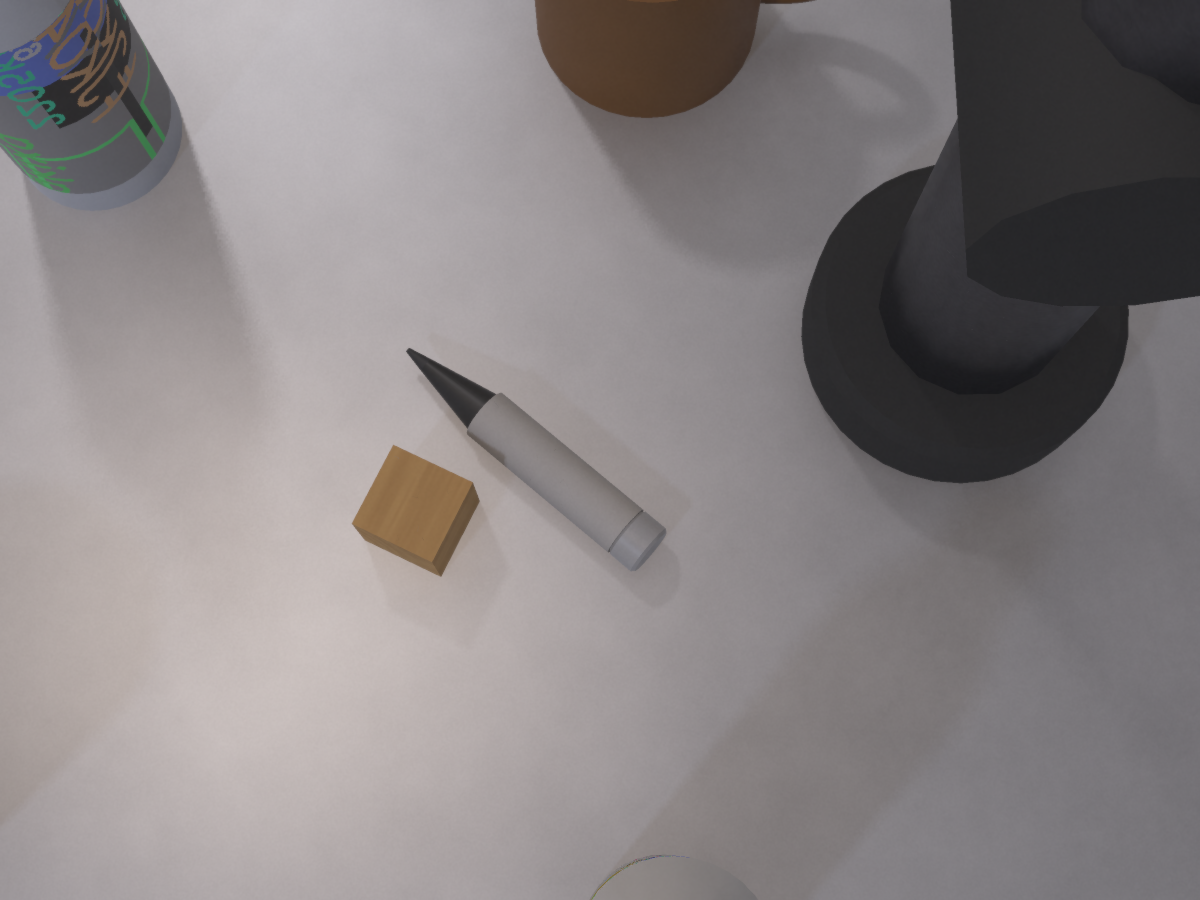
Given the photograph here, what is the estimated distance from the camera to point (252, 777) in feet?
1.676

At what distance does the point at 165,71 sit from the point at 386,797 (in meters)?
0.266

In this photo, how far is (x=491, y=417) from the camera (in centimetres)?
52.0

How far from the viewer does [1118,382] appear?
1.774 ft

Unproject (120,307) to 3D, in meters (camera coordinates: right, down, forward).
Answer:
(-0.164, -0.049, 0.549)

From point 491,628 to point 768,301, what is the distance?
0.145m

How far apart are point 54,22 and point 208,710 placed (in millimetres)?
215

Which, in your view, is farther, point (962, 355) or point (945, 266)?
point (962, 355)

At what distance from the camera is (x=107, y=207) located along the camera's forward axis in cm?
55.6

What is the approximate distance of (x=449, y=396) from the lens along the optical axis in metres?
0.527

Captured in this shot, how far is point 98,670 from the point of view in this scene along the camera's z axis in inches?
20.44

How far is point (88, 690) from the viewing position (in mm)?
518

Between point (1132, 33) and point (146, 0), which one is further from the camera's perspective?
point (146, 0)

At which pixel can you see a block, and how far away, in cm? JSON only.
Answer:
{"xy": [416, 510], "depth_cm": 50.2}

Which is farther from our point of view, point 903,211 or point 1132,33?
point 903,211

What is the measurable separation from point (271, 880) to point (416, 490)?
13.0 centimetres

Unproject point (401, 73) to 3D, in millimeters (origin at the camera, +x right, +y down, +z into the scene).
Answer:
(-70, -133, 569)

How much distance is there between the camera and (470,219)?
1.824 feet
